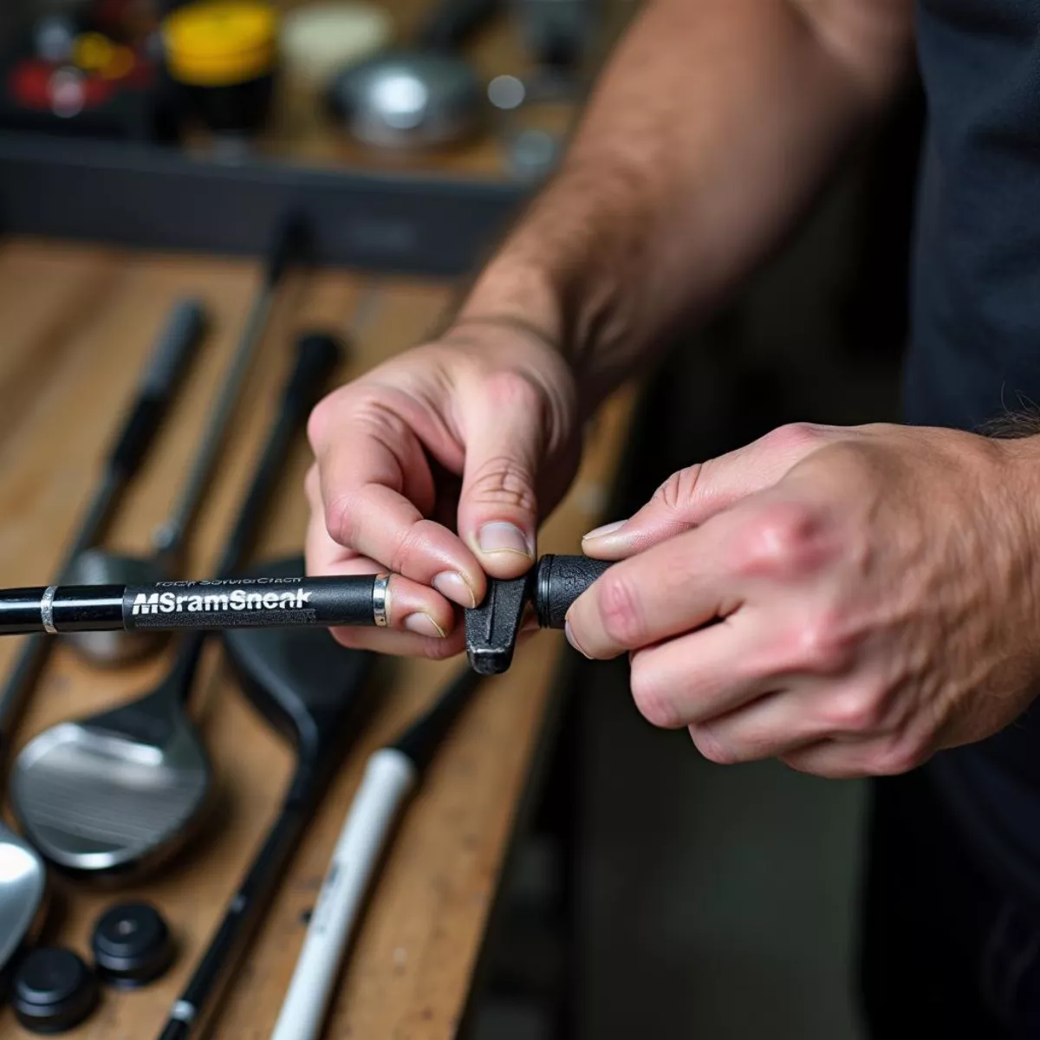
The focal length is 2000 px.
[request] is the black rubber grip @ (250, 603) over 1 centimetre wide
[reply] yep
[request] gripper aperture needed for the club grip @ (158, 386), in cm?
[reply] Width-wise, the club grip @ (158, 386) comes in at 2 centimetres.
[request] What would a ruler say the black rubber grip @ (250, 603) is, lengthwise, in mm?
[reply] Along its longest axis, the black rubber grip @ (250, 603) measures 117 millimetres.
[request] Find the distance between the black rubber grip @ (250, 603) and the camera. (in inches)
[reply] Seen from the camera, the black rubber grip @ (250, 603) lies at a depth of 37 inches.
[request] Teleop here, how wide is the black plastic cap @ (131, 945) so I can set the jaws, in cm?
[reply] The physical width of the black plastic cap @ (131, 945) comes out to 4 centimetres.
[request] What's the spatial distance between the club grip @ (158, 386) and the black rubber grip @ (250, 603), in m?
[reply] The estimated distance from the black rubber grip @ (250, 603) to the club grip @ (158, 386) is 0.46 metres.
